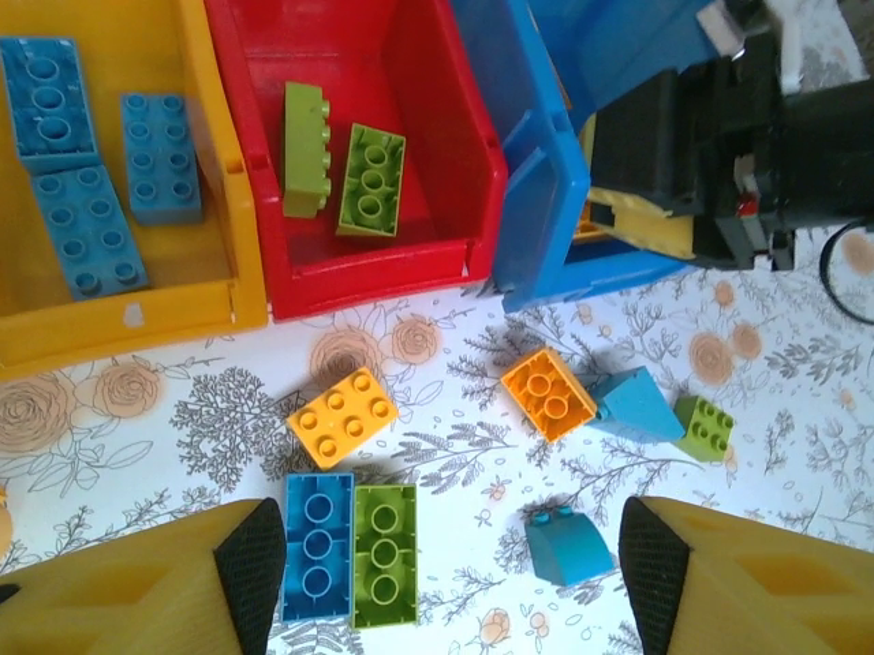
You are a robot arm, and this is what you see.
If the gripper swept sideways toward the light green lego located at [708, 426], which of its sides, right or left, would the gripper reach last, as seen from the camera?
Right.
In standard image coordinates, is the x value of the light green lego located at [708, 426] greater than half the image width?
Yes.
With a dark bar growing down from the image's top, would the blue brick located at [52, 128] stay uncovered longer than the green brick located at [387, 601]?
No.
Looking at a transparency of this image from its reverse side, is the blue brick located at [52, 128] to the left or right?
Right.
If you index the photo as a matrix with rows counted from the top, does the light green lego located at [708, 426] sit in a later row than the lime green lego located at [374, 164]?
Yes.
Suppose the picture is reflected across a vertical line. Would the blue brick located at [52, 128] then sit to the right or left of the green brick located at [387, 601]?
Right.
